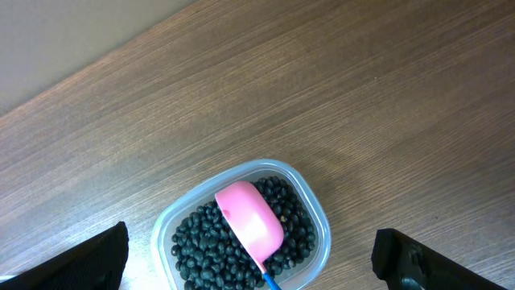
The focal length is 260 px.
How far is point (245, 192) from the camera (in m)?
0.23
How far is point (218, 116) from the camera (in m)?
0.35
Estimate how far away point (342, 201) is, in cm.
29.1
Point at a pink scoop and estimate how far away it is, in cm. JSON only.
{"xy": [254, 224], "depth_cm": 21.5}
